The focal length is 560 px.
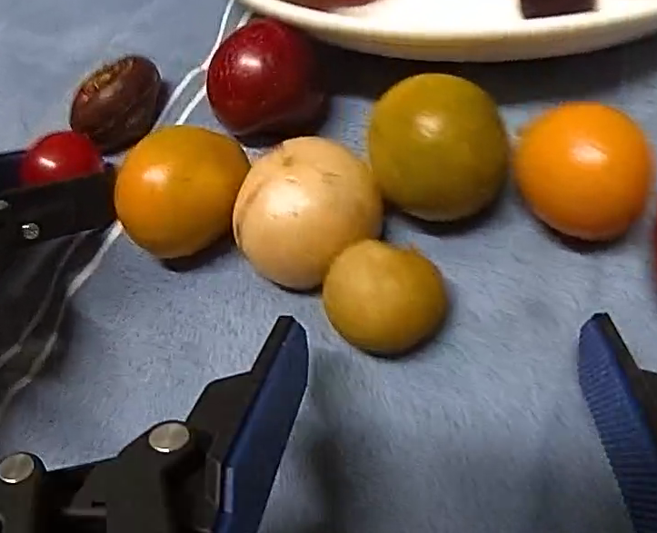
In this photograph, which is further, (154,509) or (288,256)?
(288,256)

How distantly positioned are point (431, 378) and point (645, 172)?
0.239 feet

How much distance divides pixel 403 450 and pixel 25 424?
0.117 meters

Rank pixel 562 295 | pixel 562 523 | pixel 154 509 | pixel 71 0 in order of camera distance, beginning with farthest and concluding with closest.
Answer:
1. pixel 71 0
2. pixel 562 295
3. pixel 562 523
4. pixel 154 509

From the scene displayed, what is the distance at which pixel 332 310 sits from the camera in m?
0.133

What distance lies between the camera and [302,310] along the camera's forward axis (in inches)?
5.94

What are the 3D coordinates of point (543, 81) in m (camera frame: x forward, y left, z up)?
(0.167, -0.070, 0.061)

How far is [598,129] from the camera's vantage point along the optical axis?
4.75 inches

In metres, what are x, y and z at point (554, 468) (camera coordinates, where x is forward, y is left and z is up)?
(0.113, -0.048, -0.047)

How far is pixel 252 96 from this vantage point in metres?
0.166

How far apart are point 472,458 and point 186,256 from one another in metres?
0.102

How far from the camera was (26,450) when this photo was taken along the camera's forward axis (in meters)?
0.149

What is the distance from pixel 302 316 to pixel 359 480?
0.047 metres

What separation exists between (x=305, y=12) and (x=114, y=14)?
164 millimetres

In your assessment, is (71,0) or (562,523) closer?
(562,523)

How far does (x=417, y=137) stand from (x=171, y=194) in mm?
67

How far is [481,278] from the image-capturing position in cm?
14.1

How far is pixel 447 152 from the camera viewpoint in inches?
5.20

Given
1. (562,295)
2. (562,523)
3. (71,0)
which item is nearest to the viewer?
(562,523)

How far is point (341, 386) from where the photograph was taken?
0.137m

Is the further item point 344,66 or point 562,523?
point 344,66

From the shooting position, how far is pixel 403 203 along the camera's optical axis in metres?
0.144

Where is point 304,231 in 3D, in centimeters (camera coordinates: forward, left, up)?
(13.8, 0.6, 0.8)
